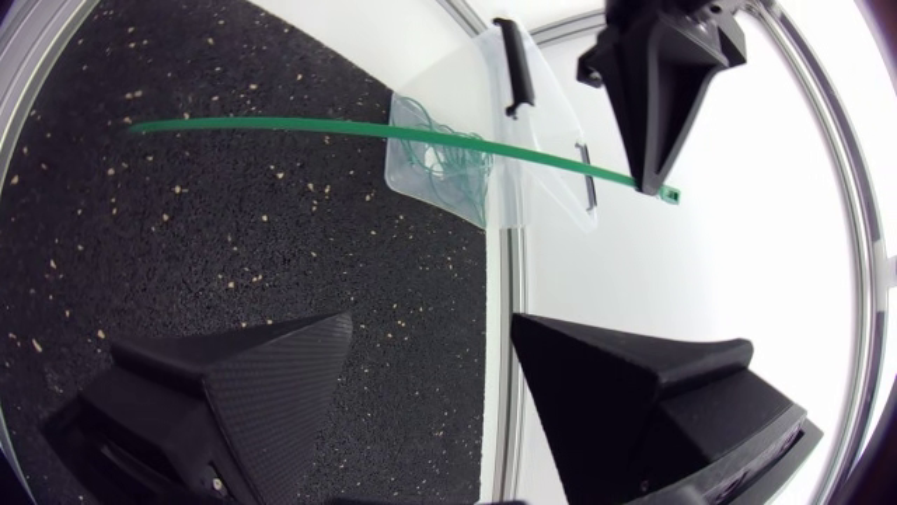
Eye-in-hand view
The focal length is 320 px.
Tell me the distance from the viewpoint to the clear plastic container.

Roughly 28 centimeters.

